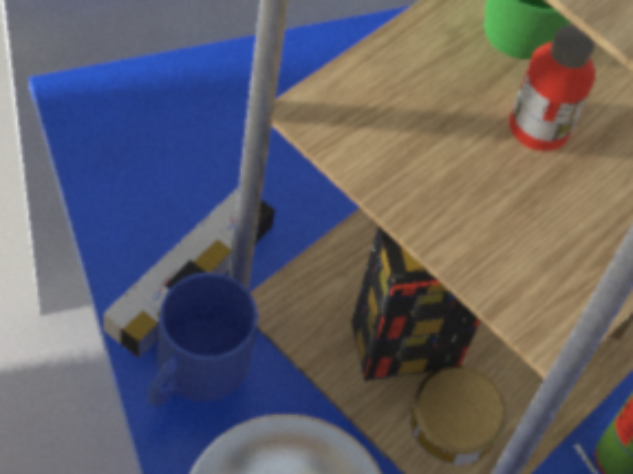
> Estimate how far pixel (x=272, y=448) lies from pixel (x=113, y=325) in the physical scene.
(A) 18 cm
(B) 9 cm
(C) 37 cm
A
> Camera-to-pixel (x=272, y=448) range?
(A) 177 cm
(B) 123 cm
B
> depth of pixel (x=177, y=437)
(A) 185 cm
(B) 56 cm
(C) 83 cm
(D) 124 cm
D
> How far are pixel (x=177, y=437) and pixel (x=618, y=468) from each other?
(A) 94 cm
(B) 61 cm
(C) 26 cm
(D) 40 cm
D
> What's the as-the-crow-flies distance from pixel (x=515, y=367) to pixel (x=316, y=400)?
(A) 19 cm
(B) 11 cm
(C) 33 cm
A
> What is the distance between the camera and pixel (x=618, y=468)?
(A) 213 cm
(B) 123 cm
B
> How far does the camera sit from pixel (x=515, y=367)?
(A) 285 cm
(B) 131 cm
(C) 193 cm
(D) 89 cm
B
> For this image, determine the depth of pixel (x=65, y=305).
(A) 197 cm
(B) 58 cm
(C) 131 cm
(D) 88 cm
A
